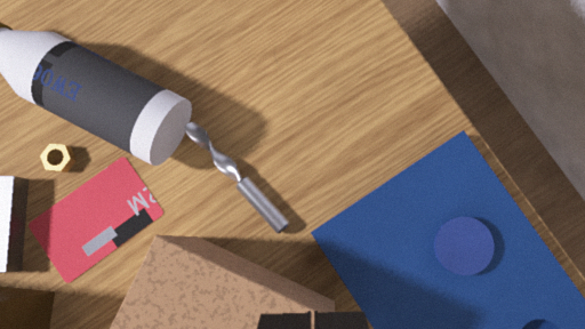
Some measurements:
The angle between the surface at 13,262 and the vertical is 1 degree.
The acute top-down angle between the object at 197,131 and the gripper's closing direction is 48 degrees.
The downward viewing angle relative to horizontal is 81 degrees.
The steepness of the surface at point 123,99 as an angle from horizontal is 9 degrees.
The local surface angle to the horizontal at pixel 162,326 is 0 degrees.
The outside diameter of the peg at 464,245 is 4 centimeters.
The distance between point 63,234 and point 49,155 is 6 centimeters.
